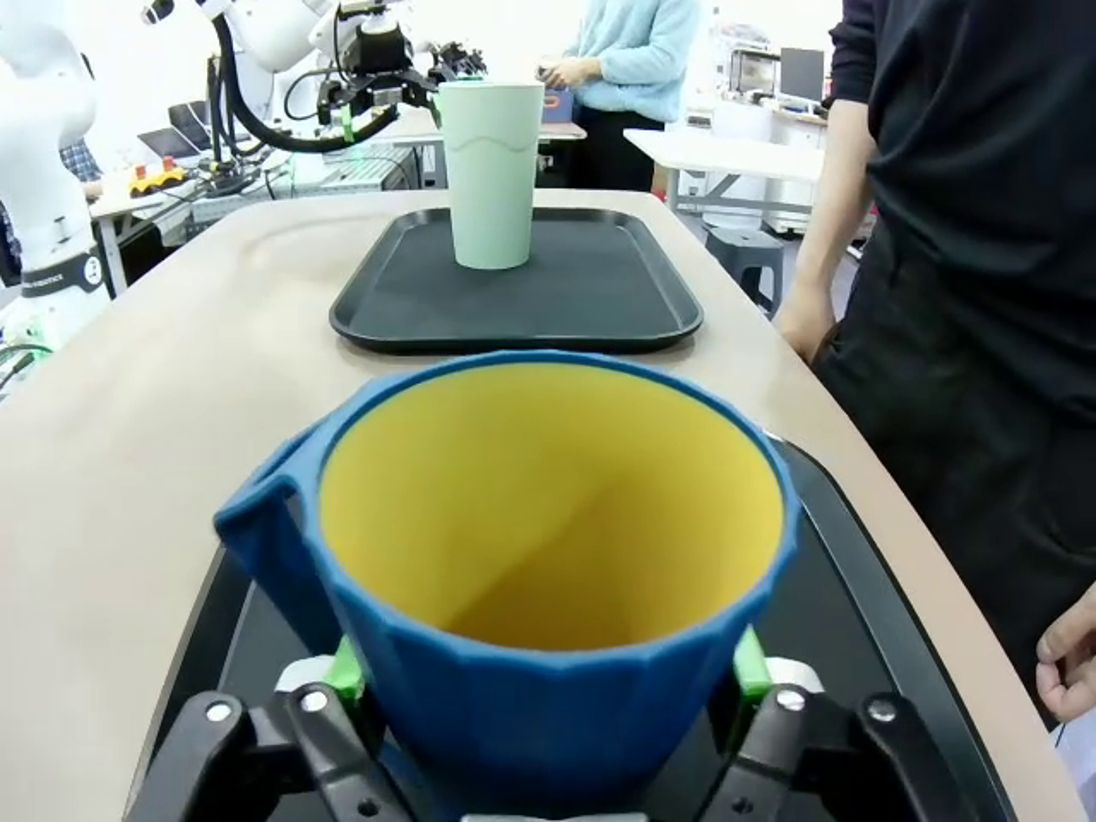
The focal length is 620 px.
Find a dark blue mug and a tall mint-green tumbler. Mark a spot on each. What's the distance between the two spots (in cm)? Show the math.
Dark blue mug: pixel (548, 514), depth ~ 13.8 cm
Tall mint-green tumbler: pixel (488, 172), depth ~ 47.2 cm
Offset in the image plane ~ 23.1 cm
Depth offset = 47.2 - 13.8 = 33.4 cm
Straight-line distance = sqrt(offset in the image plane**2 + depth offset**2) = sqrt(23.1**2 + 33.4**2) = 40.6 cm
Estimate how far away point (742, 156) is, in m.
1.271
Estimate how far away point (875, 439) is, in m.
0.403
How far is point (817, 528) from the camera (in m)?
0.259
